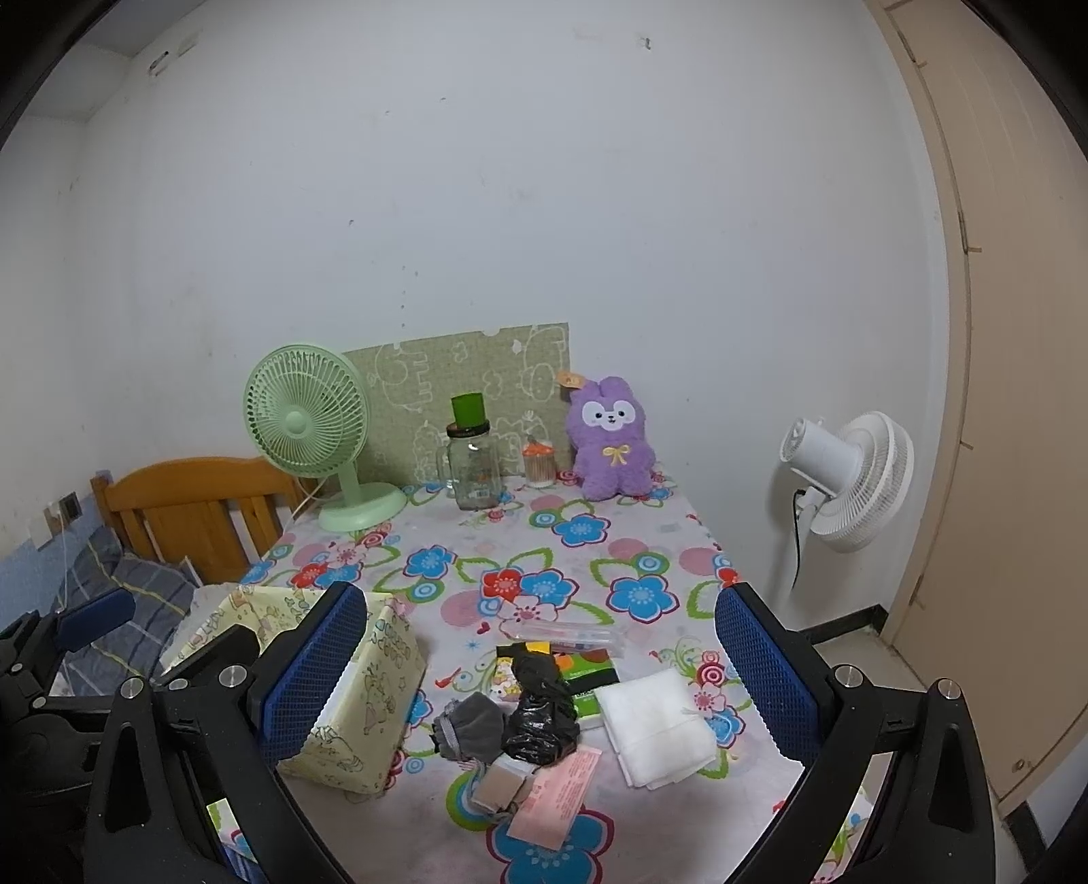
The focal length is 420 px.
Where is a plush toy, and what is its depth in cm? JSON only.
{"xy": [606, 421], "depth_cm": 69.0}
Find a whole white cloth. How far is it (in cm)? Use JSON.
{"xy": [663, 741], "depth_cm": 24.0}
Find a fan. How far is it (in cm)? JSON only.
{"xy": [307, 413], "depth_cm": 54.0}
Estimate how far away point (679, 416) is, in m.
0.80
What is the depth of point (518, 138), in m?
0.59
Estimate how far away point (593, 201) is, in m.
0.65
